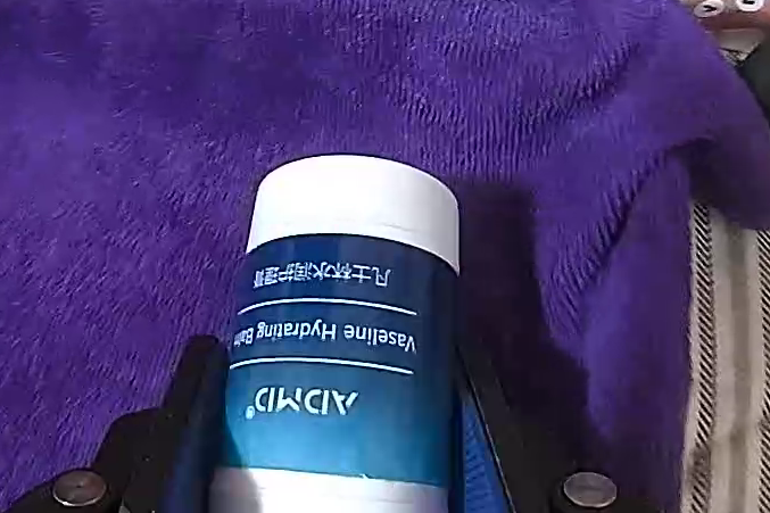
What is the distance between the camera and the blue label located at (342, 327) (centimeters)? Approximately 9.9cm
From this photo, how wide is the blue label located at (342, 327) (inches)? Approximately 1.3in
